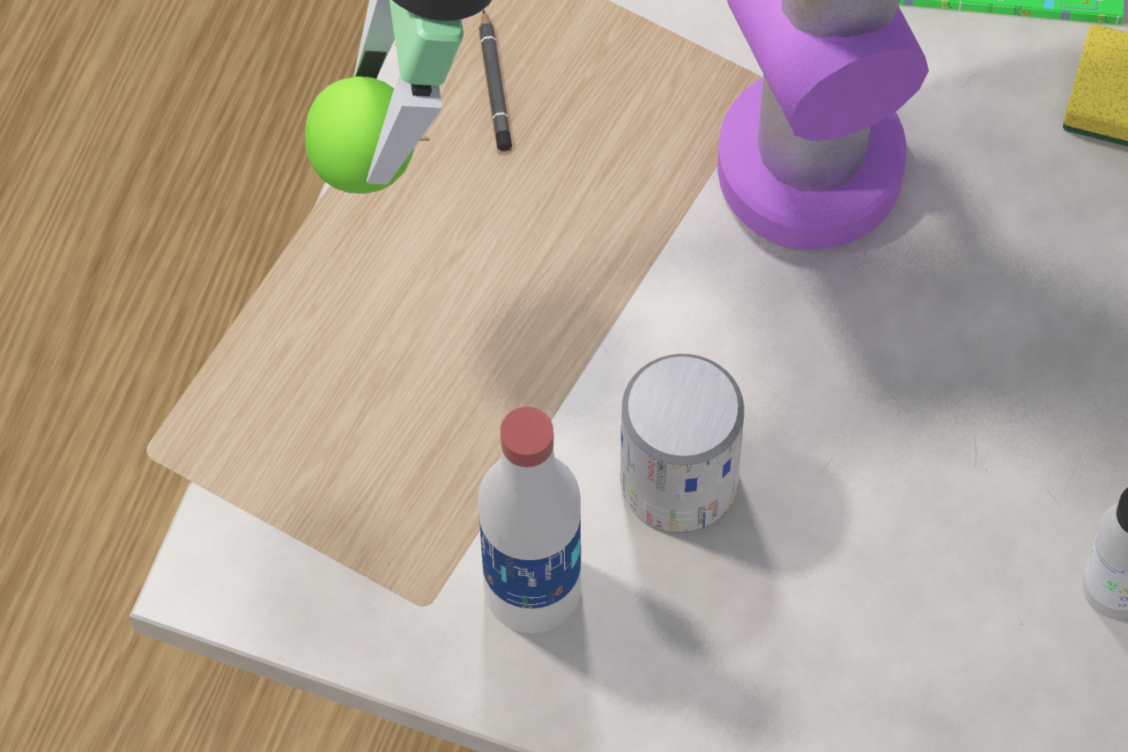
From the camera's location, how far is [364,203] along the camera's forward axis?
95.09 inches

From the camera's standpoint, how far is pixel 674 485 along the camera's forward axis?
2.245m

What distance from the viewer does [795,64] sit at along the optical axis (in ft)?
7.291

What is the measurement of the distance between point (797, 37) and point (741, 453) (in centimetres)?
27.8

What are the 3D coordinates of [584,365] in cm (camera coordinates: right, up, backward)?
(1.3, 0.6, -236.3)

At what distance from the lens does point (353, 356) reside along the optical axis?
236.7 centimetres

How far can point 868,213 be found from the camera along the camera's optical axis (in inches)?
93.47

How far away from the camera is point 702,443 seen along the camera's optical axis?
2.218 meters

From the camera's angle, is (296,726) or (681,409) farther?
(296,726)

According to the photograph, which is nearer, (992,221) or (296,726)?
(992,221)

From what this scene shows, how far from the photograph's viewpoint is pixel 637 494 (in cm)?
228.4

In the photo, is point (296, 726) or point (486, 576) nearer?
point (486, 576)

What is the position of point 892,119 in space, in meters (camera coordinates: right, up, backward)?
(0.212, 0.166, -2.400)

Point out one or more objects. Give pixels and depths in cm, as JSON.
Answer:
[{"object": "bottle", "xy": [530, 527], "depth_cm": 215.0}, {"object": "pencil", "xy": [494, 84], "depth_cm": 244.3}]

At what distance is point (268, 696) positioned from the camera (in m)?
3.202

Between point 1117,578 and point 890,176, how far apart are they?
0.317 m

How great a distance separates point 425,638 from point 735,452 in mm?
225

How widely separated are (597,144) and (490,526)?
36.7 cm
